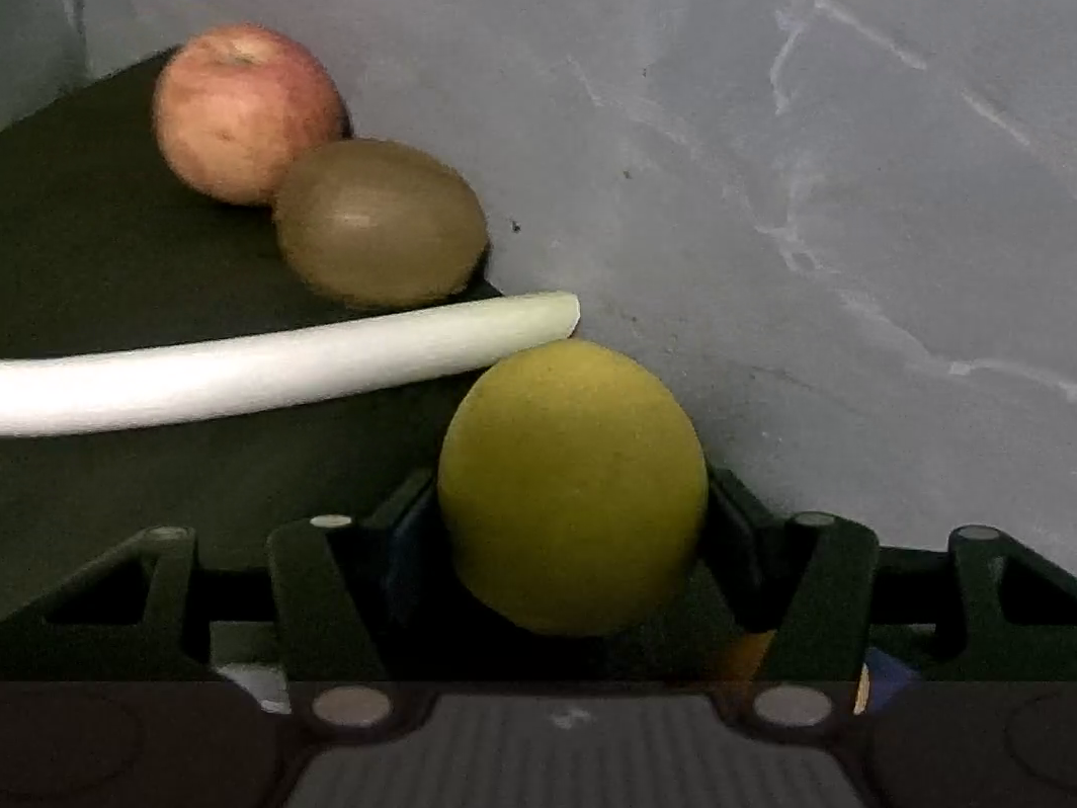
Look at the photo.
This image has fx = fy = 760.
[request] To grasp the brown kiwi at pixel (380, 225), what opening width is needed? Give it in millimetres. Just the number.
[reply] 64
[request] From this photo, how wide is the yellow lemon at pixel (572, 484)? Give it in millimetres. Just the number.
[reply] 49
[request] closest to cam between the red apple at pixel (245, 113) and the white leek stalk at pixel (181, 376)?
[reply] white leek stalk
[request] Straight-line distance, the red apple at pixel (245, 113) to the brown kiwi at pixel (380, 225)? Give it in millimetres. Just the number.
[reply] 63
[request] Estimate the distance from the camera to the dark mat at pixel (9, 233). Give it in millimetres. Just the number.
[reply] 217
